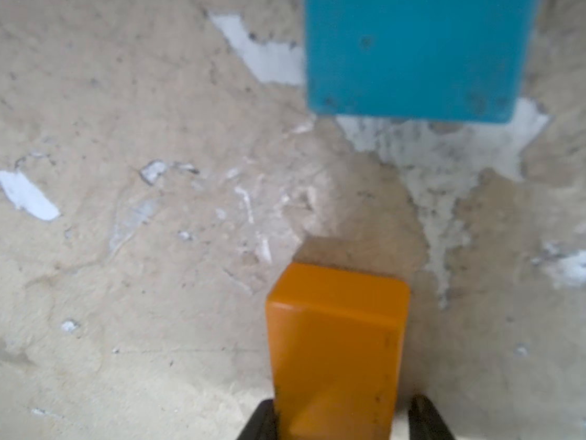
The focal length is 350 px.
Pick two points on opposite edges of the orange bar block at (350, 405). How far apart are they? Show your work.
True size ≈ 2.7 cm
Edge pixels: (275, 395), (393, 411)
Size in pixels = √((393 − 275)² + (411 − 395)²) = 119 px
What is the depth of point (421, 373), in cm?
9.0
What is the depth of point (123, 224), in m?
0.09
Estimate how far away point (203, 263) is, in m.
0.09
